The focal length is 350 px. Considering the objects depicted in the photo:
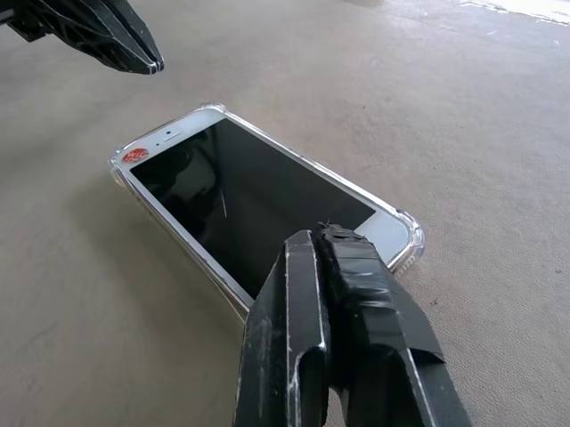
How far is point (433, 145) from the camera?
0.495 feet

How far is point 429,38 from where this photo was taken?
20.6 cm

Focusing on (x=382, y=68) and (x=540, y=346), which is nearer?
(x=540, y=346)

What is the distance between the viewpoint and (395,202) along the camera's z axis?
0.14m

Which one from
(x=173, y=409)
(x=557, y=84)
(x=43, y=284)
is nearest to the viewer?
(x=173, y=409)

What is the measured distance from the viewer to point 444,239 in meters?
0.12

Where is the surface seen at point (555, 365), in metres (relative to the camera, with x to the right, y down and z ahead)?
(0.075, 0.041, 0.094)

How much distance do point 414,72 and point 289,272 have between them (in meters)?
0.16

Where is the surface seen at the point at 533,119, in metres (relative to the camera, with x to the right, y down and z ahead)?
(0.111, -0.041, 0.153)

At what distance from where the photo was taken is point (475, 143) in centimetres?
14.8

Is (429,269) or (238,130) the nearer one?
(429,269)

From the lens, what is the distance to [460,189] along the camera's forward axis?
13.4 cm

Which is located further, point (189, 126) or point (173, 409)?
point (189, 126)

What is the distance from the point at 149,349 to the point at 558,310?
0.12 meters

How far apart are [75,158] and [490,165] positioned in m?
0.20

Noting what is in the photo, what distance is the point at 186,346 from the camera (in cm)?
10.6

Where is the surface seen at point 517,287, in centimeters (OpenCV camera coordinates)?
(7.4, 2.3, 10.8)

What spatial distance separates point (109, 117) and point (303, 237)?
16.7cm

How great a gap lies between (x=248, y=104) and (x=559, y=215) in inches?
5.72

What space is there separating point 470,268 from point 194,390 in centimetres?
9.3

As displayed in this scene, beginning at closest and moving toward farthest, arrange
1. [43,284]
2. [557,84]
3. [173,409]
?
[173,409], [43,284], [557,84]

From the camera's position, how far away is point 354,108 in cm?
17.2

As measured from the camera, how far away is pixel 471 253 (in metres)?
0.12
